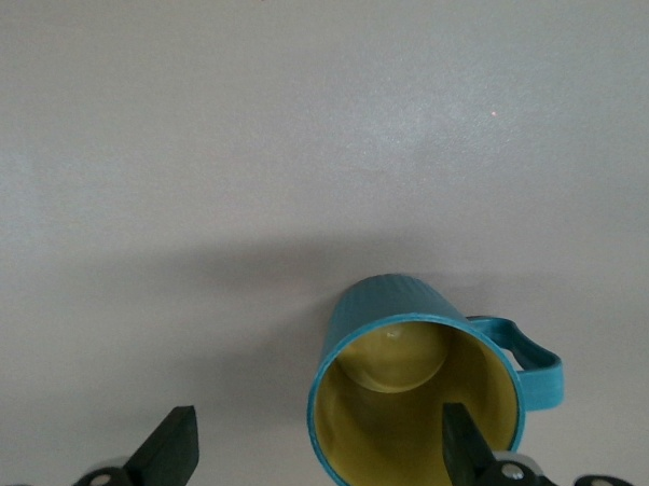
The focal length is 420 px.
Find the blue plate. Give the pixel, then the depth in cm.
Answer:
not visible
